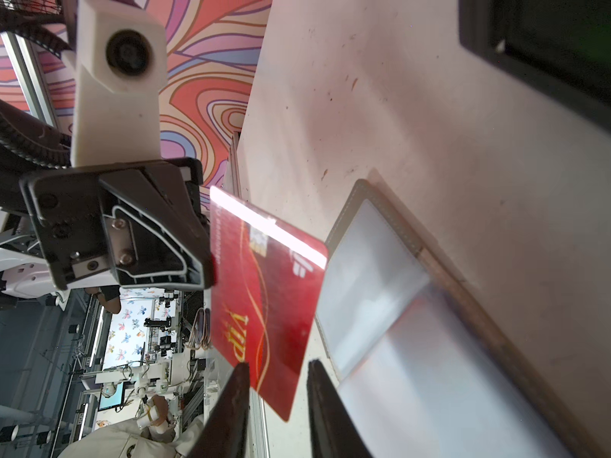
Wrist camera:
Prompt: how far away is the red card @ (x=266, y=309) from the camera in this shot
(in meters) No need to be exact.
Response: 0.10 meters.

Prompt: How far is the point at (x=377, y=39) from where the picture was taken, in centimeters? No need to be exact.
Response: 17 centimeters.

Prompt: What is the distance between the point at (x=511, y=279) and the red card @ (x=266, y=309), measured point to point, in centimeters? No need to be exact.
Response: 9 centimeters.

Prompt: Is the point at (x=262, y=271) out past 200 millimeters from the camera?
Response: Nope.

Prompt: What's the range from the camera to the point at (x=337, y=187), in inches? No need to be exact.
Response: 8 inches.

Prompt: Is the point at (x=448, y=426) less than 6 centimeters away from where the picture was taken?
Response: Nope.

